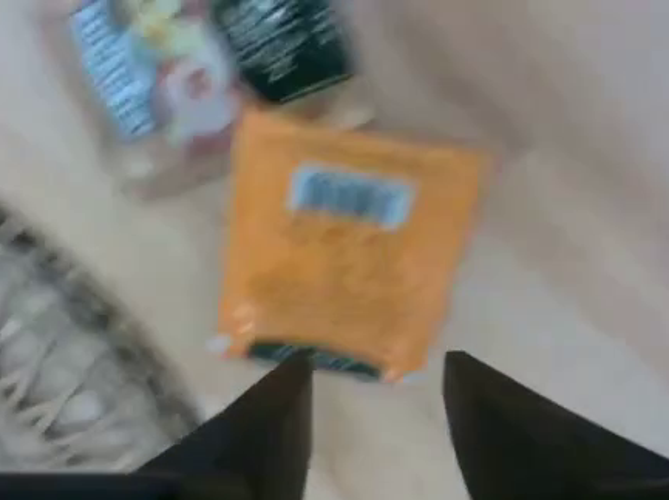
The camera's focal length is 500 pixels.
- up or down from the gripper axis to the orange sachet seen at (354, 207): up
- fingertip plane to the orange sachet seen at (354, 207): 4 cm
